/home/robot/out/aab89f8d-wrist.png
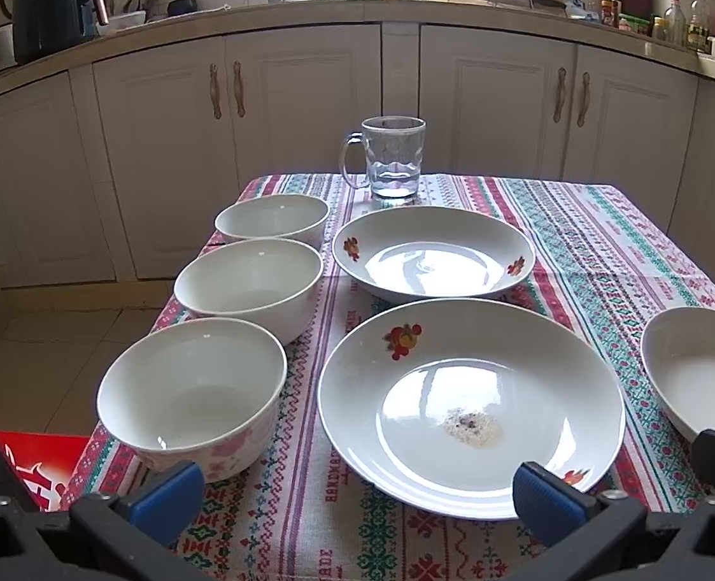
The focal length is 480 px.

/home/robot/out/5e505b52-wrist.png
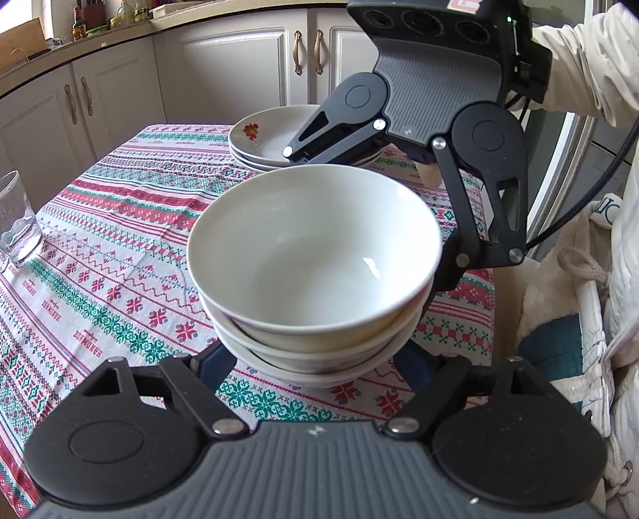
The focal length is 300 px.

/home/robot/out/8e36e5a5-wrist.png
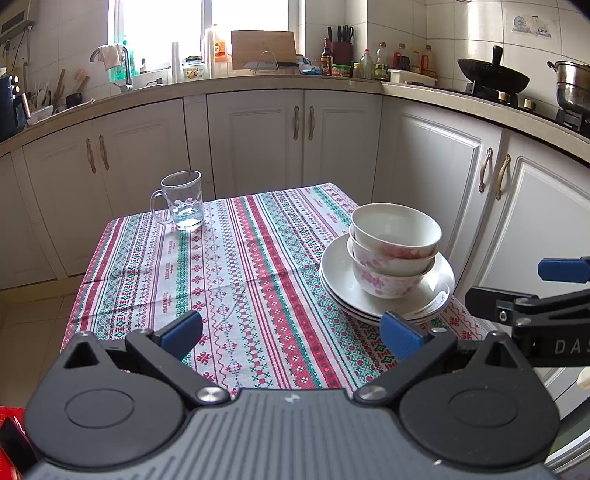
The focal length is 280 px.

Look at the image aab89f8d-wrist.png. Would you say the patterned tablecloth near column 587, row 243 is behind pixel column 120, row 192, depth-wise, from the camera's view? No
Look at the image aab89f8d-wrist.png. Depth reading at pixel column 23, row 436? 0.444 m
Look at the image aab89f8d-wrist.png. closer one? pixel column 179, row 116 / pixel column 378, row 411 Pixel column 378, row 411
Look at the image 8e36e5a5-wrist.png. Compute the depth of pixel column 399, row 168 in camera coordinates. 1.089 m
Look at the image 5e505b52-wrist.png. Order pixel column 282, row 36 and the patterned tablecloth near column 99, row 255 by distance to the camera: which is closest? The patterned tablecloth near column 99, row 255
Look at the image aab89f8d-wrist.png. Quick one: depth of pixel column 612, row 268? 0.449 m
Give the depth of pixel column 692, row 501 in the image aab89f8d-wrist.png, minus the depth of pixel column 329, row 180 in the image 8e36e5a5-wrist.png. -1.019 m
